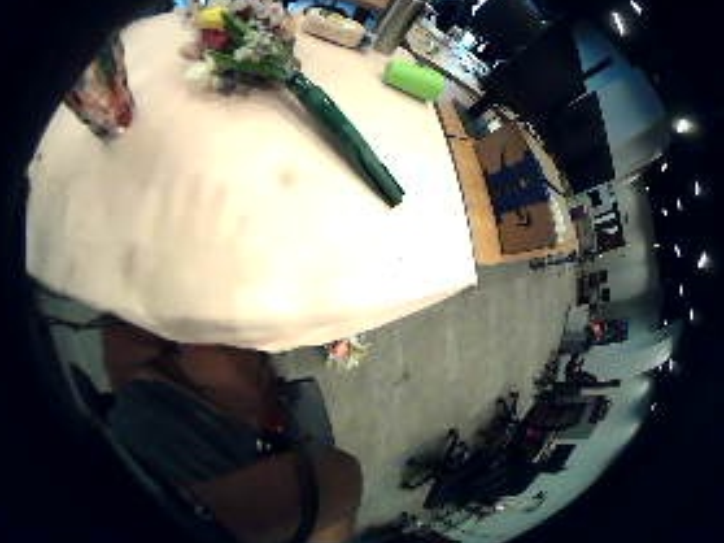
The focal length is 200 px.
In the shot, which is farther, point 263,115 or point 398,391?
point 398,391

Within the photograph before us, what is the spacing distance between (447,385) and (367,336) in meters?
0.88

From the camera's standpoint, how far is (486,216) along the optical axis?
467 millimetres

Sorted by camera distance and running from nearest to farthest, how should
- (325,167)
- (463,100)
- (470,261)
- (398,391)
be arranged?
(325,167)
(470,261)
(463,100)
(398,391)

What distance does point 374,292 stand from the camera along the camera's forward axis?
27.9cm

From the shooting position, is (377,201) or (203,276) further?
(377,201)

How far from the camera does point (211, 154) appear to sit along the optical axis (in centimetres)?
18.0

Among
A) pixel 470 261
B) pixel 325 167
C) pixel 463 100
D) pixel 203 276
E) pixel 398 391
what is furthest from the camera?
pixel 398 391

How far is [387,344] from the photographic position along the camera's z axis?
1.14 meters

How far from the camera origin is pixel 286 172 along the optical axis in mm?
226

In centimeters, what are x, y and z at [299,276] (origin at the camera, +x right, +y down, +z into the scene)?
(-7.3, 0.8, 23.3)

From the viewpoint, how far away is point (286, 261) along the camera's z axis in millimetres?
226

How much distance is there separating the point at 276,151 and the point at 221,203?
0.330 feet

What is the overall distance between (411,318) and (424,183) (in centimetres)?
100.5

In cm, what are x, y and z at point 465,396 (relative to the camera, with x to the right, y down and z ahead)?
(88.5, 109.9, 150.8)

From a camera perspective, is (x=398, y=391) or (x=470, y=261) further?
(x=398, y=391)

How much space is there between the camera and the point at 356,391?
1.07m

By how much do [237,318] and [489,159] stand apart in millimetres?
668

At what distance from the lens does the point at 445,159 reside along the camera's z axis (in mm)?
366

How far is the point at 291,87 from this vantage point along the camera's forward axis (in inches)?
7.89

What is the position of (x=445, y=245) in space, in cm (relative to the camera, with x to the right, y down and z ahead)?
(14.8, -4.2, 34.4)

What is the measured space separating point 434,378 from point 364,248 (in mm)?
1413

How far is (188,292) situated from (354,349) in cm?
84.2
